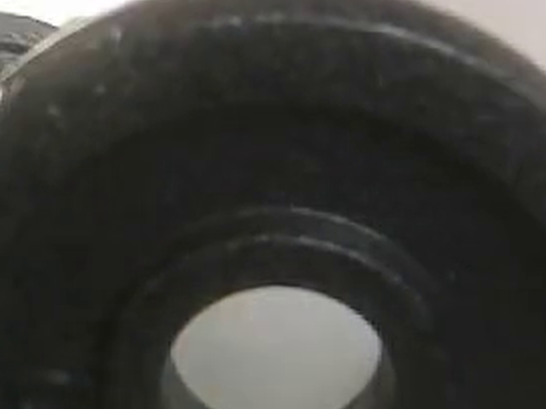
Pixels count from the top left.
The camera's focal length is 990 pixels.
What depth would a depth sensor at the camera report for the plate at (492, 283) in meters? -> about 0.095 m
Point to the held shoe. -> no held shoe visible
